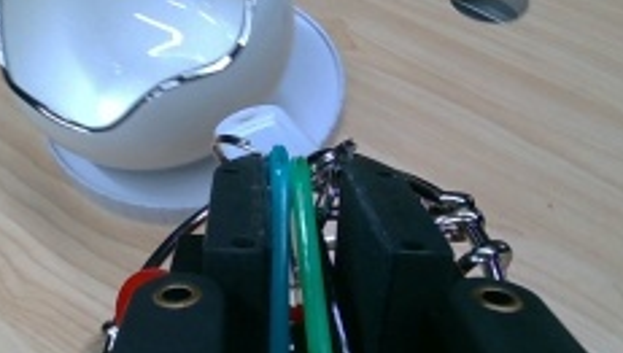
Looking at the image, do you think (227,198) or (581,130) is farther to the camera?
(581,130)

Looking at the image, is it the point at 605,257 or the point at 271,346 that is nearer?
the point at 271,346

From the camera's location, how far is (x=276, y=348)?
8.0cm

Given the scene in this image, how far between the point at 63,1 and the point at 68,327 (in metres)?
0.15

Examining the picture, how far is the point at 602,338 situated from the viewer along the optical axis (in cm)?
26.2

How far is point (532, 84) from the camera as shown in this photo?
0.35 m

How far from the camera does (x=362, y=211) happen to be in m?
0.09

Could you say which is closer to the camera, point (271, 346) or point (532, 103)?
point (271, 346)

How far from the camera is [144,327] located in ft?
0.21

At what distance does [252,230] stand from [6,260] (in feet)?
0.77

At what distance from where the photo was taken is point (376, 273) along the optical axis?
8.1 centimetres

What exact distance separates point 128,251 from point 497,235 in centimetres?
17.7

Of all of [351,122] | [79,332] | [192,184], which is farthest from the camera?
[351,122]

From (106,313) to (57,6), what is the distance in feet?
0.46

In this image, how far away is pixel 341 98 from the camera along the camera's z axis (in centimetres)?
31.8

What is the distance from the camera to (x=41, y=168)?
11.89 inches

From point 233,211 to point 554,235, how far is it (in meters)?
0.24

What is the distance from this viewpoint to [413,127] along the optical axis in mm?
325

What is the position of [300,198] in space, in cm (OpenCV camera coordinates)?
(-0.2, 0.4, 10.2)

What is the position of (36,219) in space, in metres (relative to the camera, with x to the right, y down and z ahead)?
(-0.139, 0.022, 0.284)

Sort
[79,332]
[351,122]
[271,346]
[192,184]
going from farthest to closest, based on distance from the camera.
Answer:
[351,122] > [192,184] > [79,332] > [271,346]

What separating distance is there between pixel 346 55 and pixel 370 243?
285 mm

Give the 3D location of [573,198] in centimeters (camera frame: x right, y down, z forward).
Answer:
(12.8, 1.1, 30.3)
